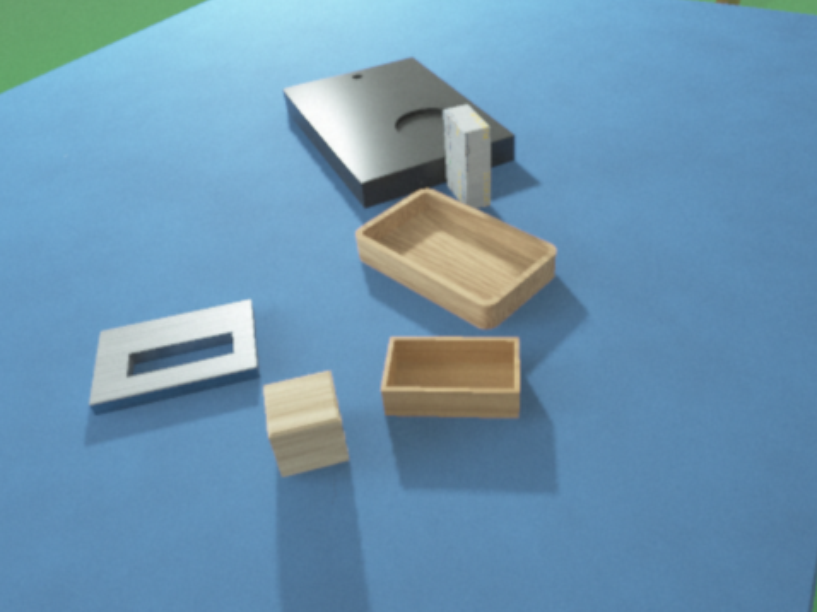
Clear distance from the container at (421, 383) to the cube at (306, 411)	0.9 in
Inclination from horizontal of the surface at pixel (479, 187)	90 deg
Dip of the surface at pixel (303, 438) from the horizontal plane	89 deg
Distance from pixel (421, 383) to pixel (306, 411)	2.9 in
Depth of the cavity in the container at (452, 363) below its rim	0.7 in
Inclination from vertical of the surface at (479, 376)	90 deg
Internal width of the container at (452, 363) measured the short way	1.3 in
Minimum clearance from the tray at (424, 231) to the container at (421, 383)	1.1 in
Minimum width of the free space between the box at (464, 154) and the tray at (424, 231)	0.6 in
